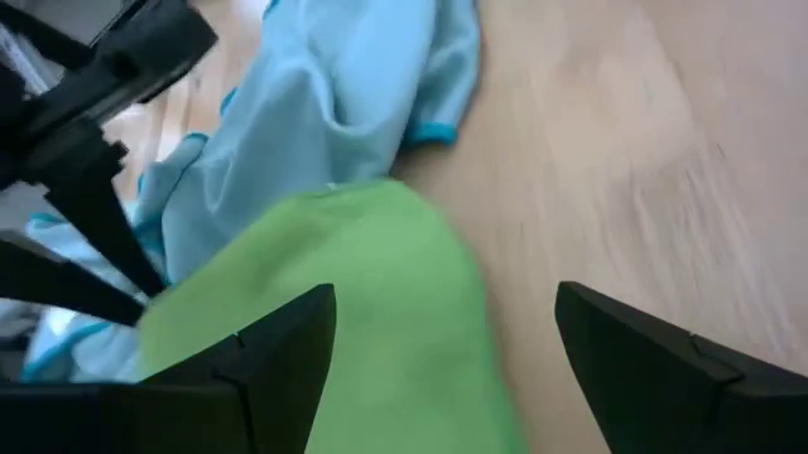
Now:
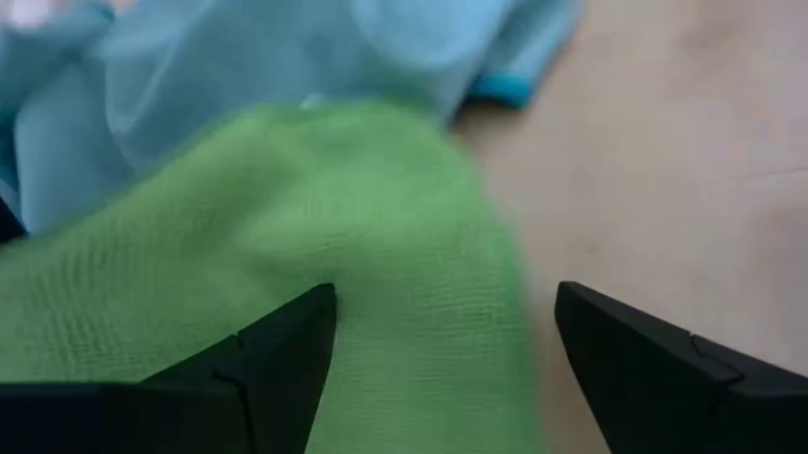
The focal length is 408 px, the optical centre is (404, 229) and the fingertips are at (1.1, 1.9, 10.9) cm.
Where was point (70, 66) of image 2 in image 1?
[184, 177]
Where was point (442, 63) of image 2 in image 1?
[372, 129]
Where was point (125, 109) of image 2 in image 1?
[215, 198]
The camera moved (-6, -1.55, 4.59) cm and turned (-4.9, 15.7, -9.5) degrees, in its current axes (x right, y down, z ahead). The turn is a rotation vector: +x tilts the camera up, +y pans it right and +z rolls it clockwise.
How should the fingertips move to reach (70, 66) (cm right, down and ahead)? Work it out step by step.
In image 1: (184, 177)
Lens distortion: small
With the camera's turn undone = (184, 177) rotated by (4.9, -15.7, 9.5) degrees = (22, 70)
Shift in x = 22 - 70 = -48 px
Pixels from centre = 22 - 404 = -382 px
Depth = (focal length * move right - pixels from centre * move ahead) / shift = (408 * (-6) - (-382) * 4.59) / (-48) = (-2448 - (-1753.38)) / (-48) = -694.62 / (-48) = 14.5 cm
Right of the camera: about -12.0 cm
Down from the camera: about -5.9 cm
From the fingertips = (right, down, depth) - fingertips = (-12.0, -5.9, 14.5) - (1.1, 1.9, 10.9) = (-13.1, -7.8, 3.6) cm
Would the fingertips close on that exact spot? no
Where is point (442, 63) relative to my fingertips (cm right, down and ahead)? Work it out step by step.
In image 1: (372, 129)
Lens distortion: small
With the camera's turn undone = (372, 129) rotated by (4.9, -15.7, 9.5) degrees = (274, 70)
Shift in x = 274 - 442 = -168 px
Pixels from centre = 274 - 404 = -130 px
Depth = (focal length * move right - pixels from centre * move ahead) / shift = (408 * (-6) - (-130) * 4.59) / (-168) = (-2448 - (-596.7)) / (-168) = -1851.3 / (-168) = 11.0 cm
Right of the camera = (x - centre x) * depth / focal length = (442 - 404) * 11.0 / 408 = 1.0 cm
Down from the camera = (y - centre y) * depth / focal length = (63 - 229) * 11.0 / 408 = -4.5 cm
From the fingertips = (right, down, depth) - fingertips = (1.0, -4.5, 11.0) - (1.1, 1.9, 10.9) = (-0.1, -6.4, 0.1) cm
Would the fingertips close on that exact spot? no
